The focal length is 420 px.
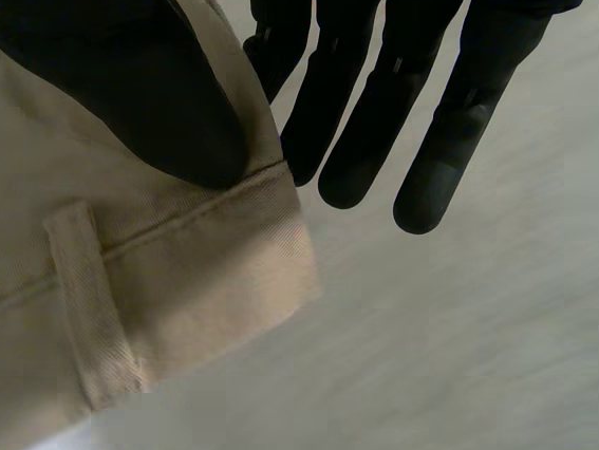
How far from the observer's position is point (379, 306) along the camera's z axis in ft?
1.769

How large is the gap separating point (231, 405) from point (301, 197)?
28.0 cm

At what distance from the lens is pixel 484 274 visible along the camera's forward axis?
547 millimetres

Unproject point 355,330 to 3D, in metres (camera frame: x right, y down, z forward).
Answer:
(0.071, 0.134, 0.535)

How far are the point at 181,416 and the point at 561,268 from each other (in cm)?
52.6

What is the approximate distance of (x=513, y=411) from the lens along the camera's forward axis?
0.526m

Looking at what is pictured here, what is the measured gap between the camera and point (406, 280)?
0.544m

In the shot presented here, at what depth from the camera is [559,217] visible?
0.560 m

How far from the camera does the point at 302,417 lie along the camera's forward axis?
0.520m

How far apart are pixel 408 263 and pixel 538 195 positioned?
20.1 centimetres

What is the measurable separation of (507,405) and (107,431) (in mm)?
503

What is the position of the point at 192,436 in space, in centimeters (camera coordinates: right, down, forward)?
(-13.3, 26.4, 51.5)

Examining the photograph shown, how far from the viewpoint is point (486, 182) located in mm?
564

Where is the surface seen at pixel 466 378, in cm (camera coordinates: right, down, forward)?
(21.1, 19.4, 53.0)

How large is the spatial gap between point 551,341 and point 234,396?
16.20 inches

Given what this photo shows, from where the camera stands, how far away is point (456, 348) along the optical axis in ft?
1.753

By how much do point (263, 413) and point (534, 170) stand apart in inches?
18.87

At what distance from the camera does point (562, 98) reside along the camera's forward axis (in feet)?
1.910
